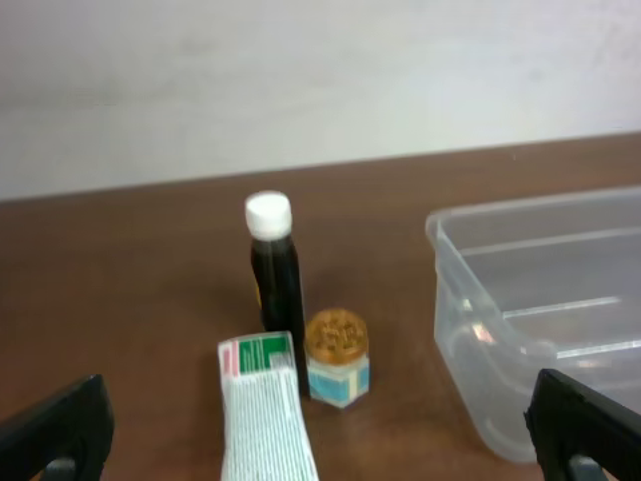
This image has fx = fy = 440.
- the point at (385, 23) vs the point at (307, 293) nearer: The point at (307, 293)
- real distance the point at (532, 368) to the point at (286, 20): 18.9 inches
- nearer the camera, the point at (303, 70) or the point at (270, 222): The point at (270, 222)
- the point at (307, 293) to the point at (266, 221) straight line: 4.8 inches
